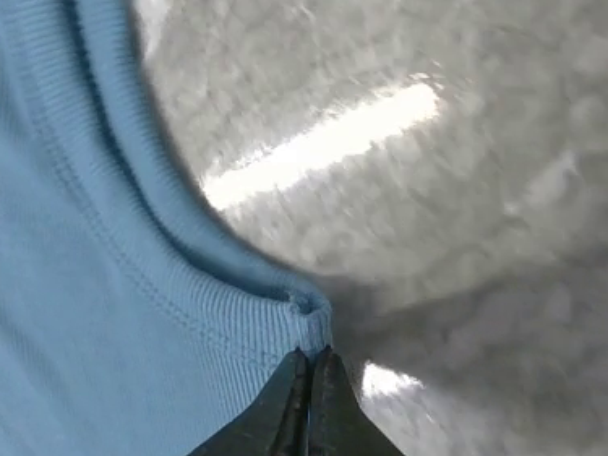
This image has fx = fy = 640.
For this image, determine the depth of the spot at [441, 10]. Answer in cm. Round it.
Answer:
13 centimetres
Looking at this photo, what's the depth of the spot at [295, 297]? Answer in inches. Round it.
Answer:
6 inches
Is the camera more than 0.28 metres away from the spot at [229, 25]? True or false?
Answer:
False
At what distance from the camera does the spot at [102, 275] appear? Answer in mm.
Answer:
181 millimetres
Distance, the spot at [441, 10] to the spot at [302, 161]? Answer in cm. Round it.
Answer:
4 centimetres
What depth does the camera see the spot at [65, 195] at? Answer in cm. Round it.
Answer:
18 centimetres
